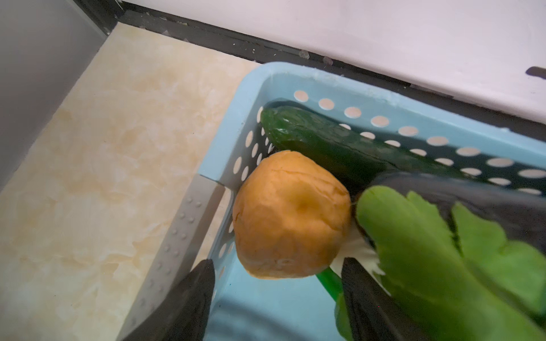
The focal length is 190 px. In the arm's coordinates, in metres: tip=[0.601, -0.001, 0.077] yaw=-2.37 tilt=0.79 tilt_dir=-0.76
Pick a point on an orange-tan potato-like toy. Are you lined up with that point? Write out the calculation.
Orange-tan potato-like toy: pixel (289, 218)
Spot straight below the gripper: (274, 272)
Gap right in the image ≈ 0.007 m
Gap up in the image ≈ 0.022 m
Image right, in the arm's axes = (cos(yaw), sin(yaw)) = (cos(-2.37), sin(-2.37)) = (-0.717, -0.697)
Image up, in the arm's axes = (-sin(yaw), cos(yaw)) = (0.697, -0.717)
Move = gap right * image right + gap up * image up = 0.007 * (-0.717, -0.697) + 0.022 * (0.697, -0.717) = (0.010, -0.021) m
Goal = tip + move = (0.601, -0.001) + (0.010, -0.021) = (0.611, -0.022) m
Length of the move = sqrt(0.010^2 + (-0.021)^2) = 0.023 m
Lined up (within 0.02 m)? 0.023 >= 0.02, so no
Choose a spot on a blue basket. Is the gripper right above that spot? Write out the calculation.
Blue basket: pixel (295, 79)
Spot straight below the gripper: (274, 272)
Gap right in the image ≈ 0.012 m
Gap up in the image ≈ 0.089 m
Image right, in the arm's axes = (cos(yaw), sin(yaw)) = (cos(-2.37), sin(-2.37)) = (-0.717, -0.697)
Image up, in the arm's axes = (-sin(yaw), cos(yaw)) = (0.697, -0.717)
Move = gap right * image right + gap up * image up = 0.012 * (-0.717, -0.697) + 0.089 * (0.697, -0.717) = (0.053, -0.072) m
Goal = tip + move = (0.601, -0.001) + (0.053, -0.072) = (0.654, -0.073) m
Length of the move = sqrt(0.053^2 + (-0.072)^2) = 0.089 m
Lined up (within 0.02 m)? 0.089 >= 0.02, so no
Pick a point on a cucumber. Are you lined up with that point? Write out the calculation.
Cucumber: pixel (325, 138)
Spot straight below the gripper: (274, 272)
Gap right in the image ≈ 0.027 m
Gap up in the image ≈ 0.061 m
Image right, in the arm's axes = (cos(yaw), sin(yaw)) = (cos(-2.37), sin(-2.37)) = (-0.717, -0.697)
Image up, in the arm's axes = (-sin(yaw), cos(yaw)) = (0.697, -0.717)
Move = gap right * image right + gap up * image up = 0.027 * (-0.717, -0.697) + 0.061 * (0.697, -0.717) = (0.023, -0.063) m
Goal = tip + move = (0.601, -0.001) + (0.023, -0.063) = (0.624, -0.064) m
Length of the move = sqrt(0.023^2 + (-0.063)^2) = 0.067 m
Lined up (within 0.02 m)? 0.067 >= 0.02, so no
